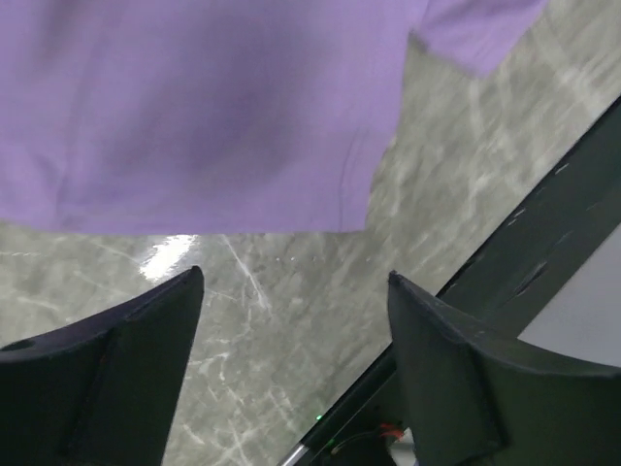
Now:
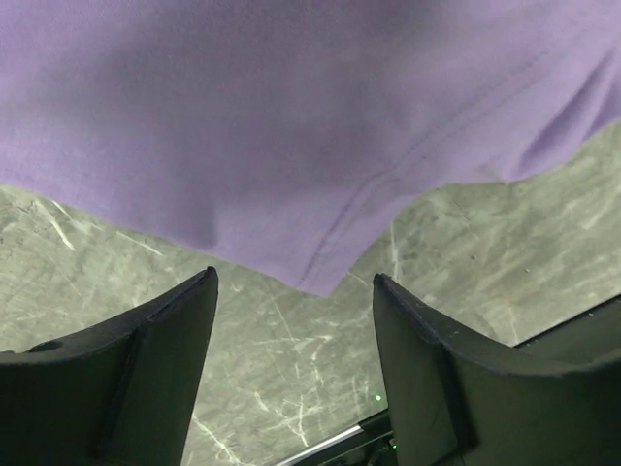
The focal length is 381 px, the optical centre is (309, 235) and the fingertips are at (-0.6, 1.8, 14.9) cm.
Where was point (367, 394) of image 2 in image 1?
[291, 407]
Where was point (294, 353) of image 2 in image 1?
[202, 377]
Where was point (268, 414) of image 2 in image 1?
[206, 447]
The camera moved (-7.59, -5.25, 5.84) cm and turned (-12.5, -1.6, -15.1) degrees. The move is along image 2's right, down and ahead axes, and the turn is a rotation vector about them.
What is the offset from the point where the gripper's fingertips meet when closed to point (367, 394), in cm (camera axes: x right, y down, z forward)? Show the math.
In image 1: (291, 407)
Lens distortion: small
Without the rotation = (291, 407) rotated by (12.5, 1.6, 15.1) degrees = (272, 307)
Shift in x = 272 − 367 = -95 px
Pixels from centre = 272 − 309 = -37 px
Depth = (focal length × move right − pixels from centre × move ahead) ÷ shift = (381 × (-7.59) − (-37) × 5.84) ÷ (-95) = (-2891.79 − (-216.08)) ÷ (-95) = -2675.71 ÷ (-95) = 28.2 cm
Right of the camera = (x − centre x) × depth ÷ focal length = (367 − 309) × 28.2 ÷ 381 = 4.3 cm
Down from the camera = (y − centre y) × depth ÷ focal length = (394 − 235) × 28.2 ÷ 381 = 11.8 cm
Offset = (right, down, depth) − fingertips = (4.3, 11.8, 28.2) − (-0.6, 1.8, 14.9) = (4.9, 10.0, 13.3) cm
Is that point where the fingertips would close? no
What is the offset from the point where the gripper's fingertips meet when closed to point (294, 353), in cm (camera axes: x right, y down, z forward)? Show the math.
In image 1: (202, 377)
Lens distortion: small
Without the rotation = (202, 377) rotated by (12.5, 1.6, 15.1) degrees = (197, 259)
Shift in x = 197 − 294 = -97 px
Pixels from centre = 197 − 309 = -112 px
Depth = (focal length × move right − pixels from centre × move ahead) ÷ shift = (381 × (-7.59) − (-112) × 5.84) ÷ (-97) = (-2891.79 − (-654.08)) ÷ (-97) = -2237.71 ÷ (-97) = 23.1 cm
Right of the camera = (x − centre x) × depth ÷ focal length = (294 − 309) × 23.1 ÷ 381 = -0.9 cm
Down from the camera = (y − centre y) × depth ÷ focal length = (353 − 235) × 23.1 ÷ 381 = 7.2 cm
Offset = (right, down, depth) − fingertips = (-0.9, 7.2, 23.1) − (-0.6, 1.8, 14.9) = (-0.3, 5.4, 8.2) cm
Is that point where the fingertips would close? no
